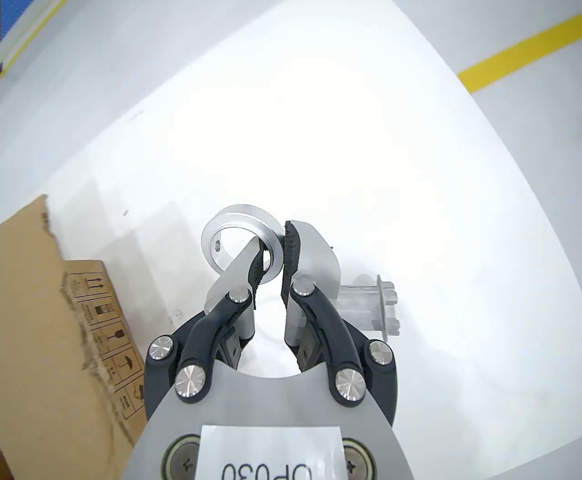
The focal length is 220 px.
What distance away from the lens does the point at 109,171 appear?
1189 millimetres

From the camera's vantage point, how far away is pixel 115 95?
1248 millimetres

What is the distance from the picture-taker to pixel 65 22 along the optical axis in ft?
4.802

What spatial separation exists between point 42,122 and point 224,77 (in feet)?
4.728

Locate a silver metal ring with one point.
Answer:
[229, 223]

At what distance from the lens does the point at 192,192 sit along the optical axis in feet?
3.303

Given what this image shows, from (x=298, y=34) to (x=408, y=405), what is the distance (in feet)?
5.309

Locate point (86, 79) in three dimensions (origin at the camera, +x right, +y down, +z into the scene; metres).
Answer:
(-1.257, -0.990, 1.327)

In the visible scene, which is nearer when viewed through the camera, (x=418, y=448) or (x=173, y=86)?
(x=418, y=448)

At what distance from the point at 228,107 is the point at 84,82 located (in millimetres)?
1143

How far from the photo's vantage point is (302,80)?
3.114 ft

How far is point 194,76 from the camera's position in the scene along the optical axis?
3.650 feet

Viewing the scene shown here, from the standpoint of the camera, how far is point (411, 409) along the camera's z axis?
0.710 m

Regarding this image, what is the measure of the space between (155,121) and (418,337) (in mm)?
1557

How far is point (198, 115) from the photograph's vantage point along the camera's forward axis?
1.076 metres

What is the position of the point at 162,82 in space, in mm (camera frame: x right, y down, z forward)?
(-649, -819, 1170)
